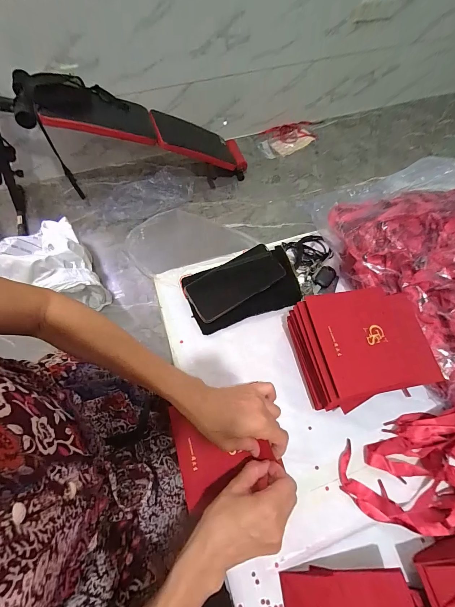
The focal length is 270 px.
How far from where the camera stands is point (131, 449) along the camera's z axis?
0.40 metres

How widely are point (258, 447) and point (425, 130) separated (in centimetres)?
233.6

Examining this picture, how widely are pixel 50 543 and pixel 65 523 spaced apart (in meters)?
0.03

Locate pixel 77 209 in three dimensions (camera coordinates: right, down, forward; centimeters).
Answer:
(-87.3, -54.9, 158.8)

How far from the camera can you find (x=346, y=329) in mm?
380

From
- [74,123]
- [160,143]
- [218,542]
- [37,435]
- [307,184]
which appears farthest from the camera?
[307,184]

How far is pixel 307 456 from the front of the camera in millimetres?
391

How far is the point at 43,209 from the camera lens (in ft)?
5.36

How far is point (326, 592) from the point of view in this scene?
0.31 metres

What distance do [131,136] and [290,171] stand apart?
884mm

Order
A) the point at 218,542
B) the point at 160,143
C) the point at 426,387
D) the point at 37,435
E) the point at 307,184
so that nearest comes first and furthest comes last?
the point at 37,435, the point at 218,542, the point at 426,387, the point at 160,143, the point at 307,184

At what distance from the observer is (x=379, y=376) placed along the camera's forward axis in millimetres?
356

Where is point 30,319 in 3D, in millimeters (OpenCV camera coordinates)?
(-218, 18, 301)

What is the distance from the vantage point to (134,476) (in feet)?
1.26

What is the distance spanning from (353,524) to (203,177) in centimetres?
164.0

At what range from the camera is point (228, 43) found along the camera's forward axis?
4.079 ft

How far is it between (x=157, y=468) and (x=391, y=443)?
0.37m

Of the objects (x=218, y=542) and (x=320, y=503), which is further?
(x=320, y=503)

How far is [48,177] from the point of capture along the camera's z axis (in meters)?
1.60

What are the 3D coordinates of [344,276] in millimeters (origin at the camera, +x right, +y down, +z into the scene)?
(206, -48, 481)

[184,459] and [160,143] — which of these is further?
[160,143]

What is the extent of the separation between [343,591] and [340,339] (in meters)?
0.28

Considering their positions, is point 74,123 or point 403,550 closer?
point 403,550
